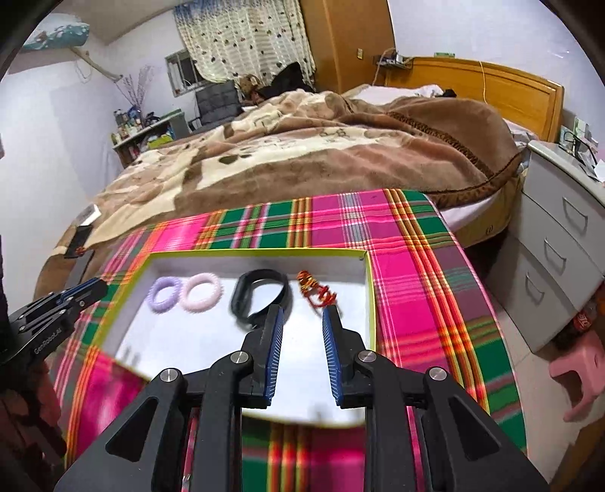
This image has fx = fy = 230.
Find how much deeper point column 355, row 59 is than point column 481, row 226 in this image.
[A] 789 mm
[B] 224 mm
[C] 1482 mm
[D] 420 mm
[A] 789 mm
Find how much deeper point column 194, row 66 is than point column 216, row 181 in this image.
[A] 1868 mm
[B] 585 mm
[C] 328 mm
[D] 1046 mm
[D] 1046 mm
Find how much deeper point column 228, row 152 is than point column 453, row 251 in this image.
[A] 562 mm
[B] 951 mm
[A] 562 mm
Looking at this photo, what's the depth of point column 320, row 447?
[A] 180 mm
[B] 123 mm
[B] 123 mm
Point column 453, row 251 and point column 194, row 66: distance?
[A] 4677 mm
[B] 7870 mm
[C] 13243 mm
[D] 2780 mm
[D] 2780 mm
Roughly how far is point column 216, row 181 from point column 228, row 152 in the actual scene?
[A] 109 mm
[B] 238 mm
[B] 238 mm
